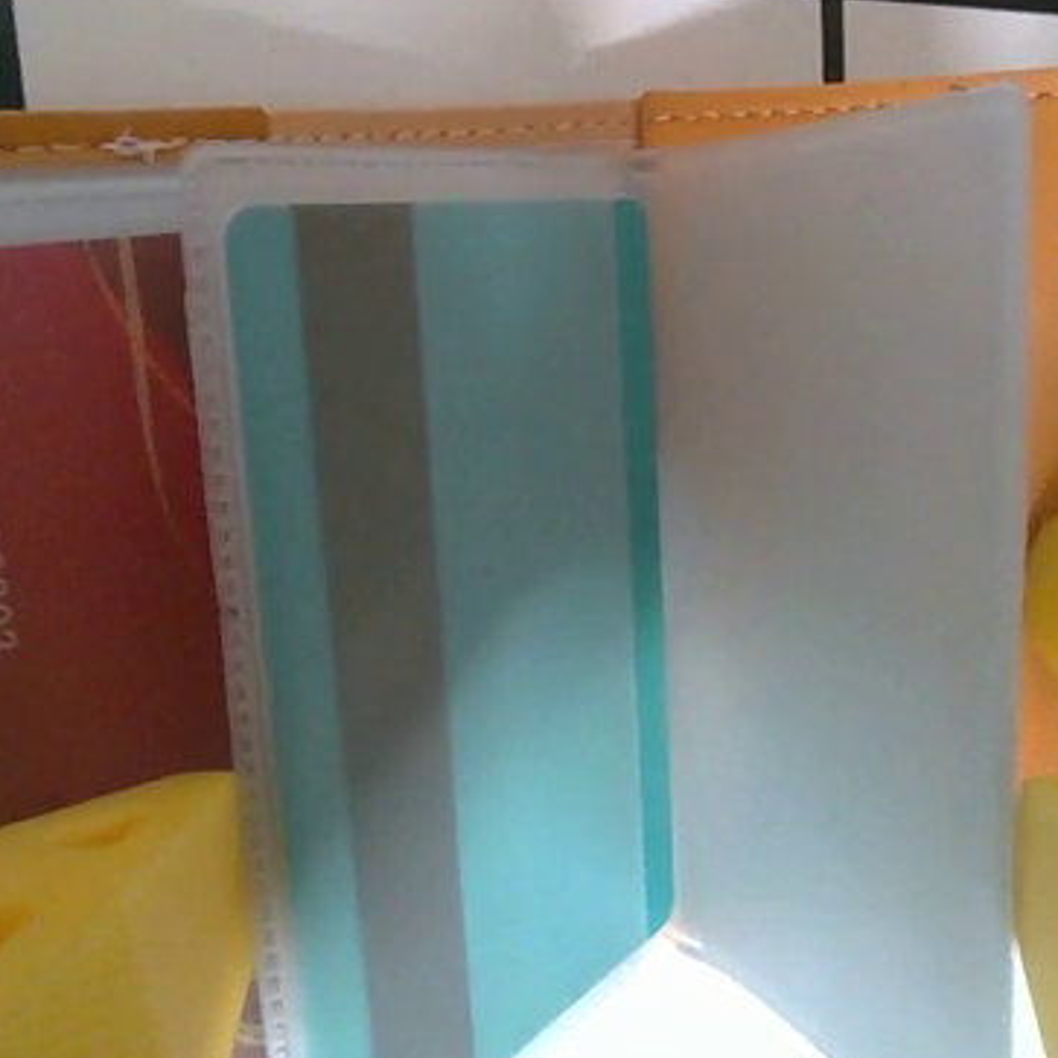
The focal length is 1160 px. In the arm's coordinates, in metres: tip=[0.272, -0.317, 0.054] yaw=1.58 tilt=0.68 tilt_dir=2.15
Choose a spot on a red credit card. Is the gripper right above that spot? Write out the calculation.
Red credit card: at (33, 359)
Where the gripper would land: (490, 728)
Gap right in the image ~ -0.039 m
Gap up in the image ~ 0.038 m
Image right, in the arm's axes = (cos(yaw), sin(yaw)) = (cos(1.58), sin(1.58)) = (-0.009, 1.000)
Image up, in the arm's axes = (-sin(yaw), cos(yaw)) = (-1.000, -0.009)
Move = gap right * image right + gap up * image up = -0.039 * (-0.009, 1.000) + 0.038 * (-1.000, -0.009) = (-0.038, -0.039) m
Target = tip + move = (0.272, -0.317) + (-0.038, -0.039) = (0.234, -0.356) m
Length of the move = sqrt((-0.038)**2 + (-0.039)**2) = 0.054 m
Lined up (within 0.02 m)? 0.054 >= 0.02, so no
